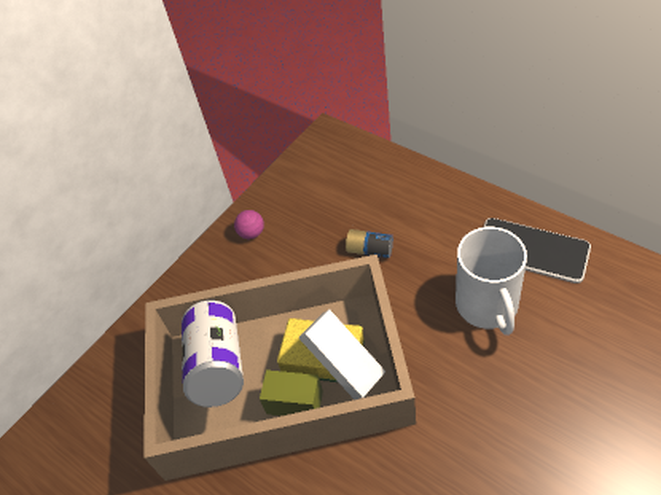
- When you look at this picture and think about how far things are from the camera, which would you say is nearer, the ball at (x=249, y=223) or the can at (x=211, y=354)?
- the can
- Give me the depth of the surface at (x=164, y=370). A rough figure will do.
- ~87 centimetres
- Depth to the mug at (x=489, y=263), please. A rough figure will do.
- ~90 centimetres
